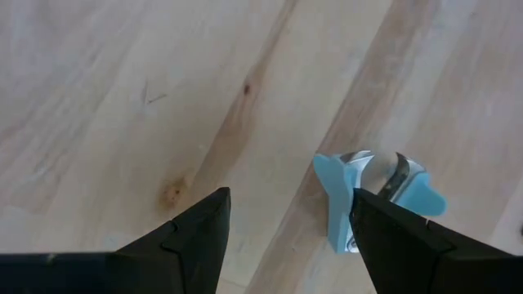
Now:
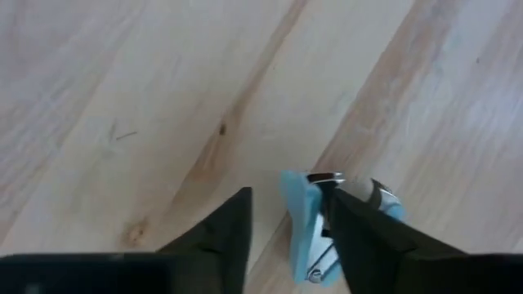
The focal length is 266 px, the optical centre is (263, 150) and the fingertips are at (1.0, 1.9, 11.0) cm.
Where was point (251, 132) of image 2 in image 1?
[273, 90]
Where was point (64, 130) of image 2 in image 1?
[100, 94]
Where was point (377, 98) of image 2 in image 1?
[384, 55]
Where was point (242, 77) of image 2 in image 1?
[261, 40]
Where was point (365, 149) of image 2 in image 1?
[377, 102]
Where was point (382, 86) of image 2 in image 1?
[387, 44]
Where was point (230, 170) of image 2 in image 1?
[256, 129]
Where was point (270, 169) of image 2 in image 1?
[292, 128]
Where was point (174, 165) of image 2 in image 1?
[203, 125]
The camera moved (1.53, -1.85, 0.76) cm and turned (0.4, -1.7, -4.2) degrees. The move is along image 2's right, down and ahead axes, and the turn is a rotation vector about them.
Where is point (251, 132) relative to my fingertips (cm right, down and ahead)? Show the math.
Match in image 1: (273, 90)
Lens distortion: small
Without the rotation = (273, 90) rotated by (-0.4, 1.7, 4.2) degrees = (285, 93)
Parallax in y = 93 − 132 = -39 px
Pixels from centre = 93 − 150 = -57 px
Depth = (focal length × move down − pixels from centre × move ahead) ÷ parallax = (266 × (-1.85) − (-57) × 0.76) ÷ (-39) = (-492.1 − (-43.32)) ÷ (-39) = -448.78 ÷ (-39) = 11.5 cm
Right of the camera = (x − centre x) × depth ÷ focal length = (251 − 263) × 11.5 ÷ 266 = -0.5 cm
Down from the camera = (y − centre y) × depth ÷ focal length = (132 − 150) × 11.5 ÷ 266 = -0.8 cm
From the fingertips = (right, down, depth) − fingertips = (-0.5, -0.8, 11.5) − (1.0, 1.9, 11.0) = (-1.5, -2.7, 0.5) cm
Between the fingers? no
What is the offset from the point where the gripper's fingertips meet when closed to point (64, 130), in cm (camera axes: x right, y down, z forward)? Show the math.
Match in image 1: (100, 94)
Lens distortion: small
Without the rotation = (100, 94) rotated by (-0.4, 1.7, 4.2) degrees = (115, 86)
Parallax in x = 115 − 64 = 51 px
Pixels from centre = 115 − 263 = -148 px
Depth = (focal length × move right − pixels from centre × move ahead) ÷ parallax = (266 × 1.53 − (-148) × 0.76) ÷ 51 = (406.98 − (-112.48)) ÷ 51 = 519.46 ÷ 51 = 10.2 cm
Right of the camera = (x − centre x) × depth ÷ focal length = (64 − 263) × 10.2 ÷ 266 = -7.6 cm
Down from the camera = (y − centre y) × depth ÷ focal length = (130 − 150) × 10.2 ÷ 266 = -0.8 cm
From the fingertips = (right, down, depth) − fingertips = (-7.6, -0.8, 10.2) − (1.0, 1.9, 11.0) = (-8.6, -2.7, -0.8) cm
Between the fingers? no
